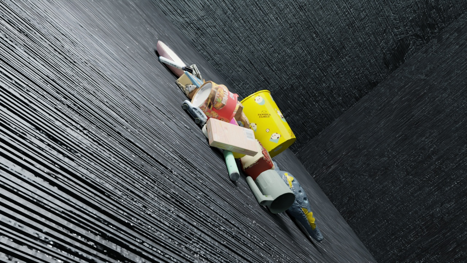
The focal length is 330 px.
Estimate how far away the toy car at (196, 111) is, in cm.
99.0
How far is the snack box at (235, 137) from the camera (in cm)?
97.2
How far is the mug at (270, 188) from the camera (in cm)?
96.8
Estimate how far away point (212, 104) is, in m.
1.027
